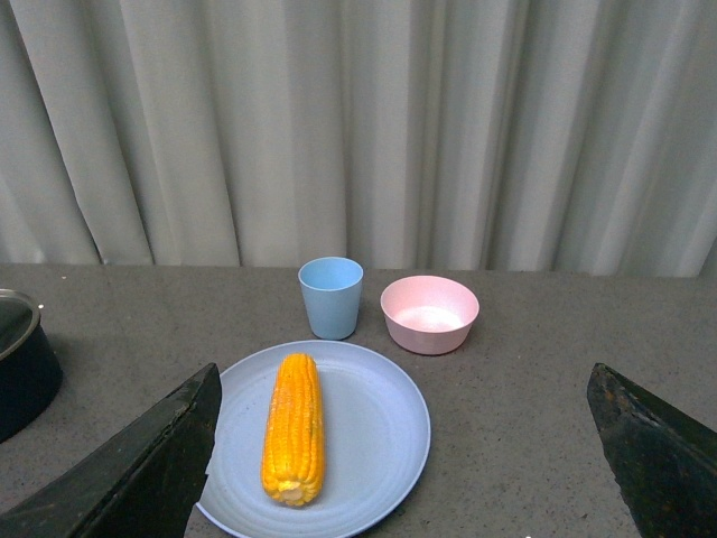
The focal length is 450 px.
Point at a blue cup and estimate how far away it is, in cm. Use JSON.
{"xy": [332, 280], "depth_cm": 56.9}
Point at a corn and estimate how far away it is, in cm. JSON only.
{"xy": [292, 458], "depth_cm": 34.9}
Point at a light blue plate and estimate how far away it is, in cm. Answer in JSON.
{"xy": [376, 420], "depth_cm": 43.6}
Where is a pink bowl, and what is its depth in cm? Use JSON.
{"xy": [429, 311], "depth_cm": 59.3}
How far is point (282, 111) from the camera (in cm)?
58.3
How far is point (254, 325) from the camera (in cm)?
58.0
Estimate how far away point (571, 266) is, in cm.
71.9
